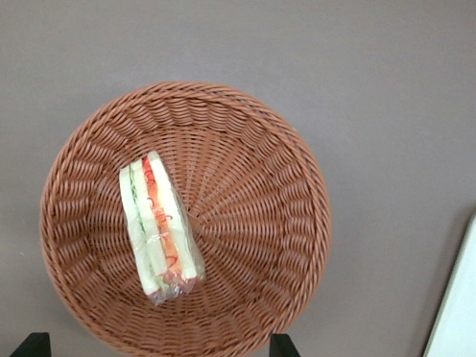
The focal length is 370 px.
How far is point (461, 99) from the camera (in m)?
0.403
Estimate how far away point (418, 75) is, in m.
0.400
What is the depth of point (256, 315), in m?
0.405
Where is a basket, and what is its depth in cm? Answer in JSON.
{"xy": [247, 177], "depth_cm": 40.2}
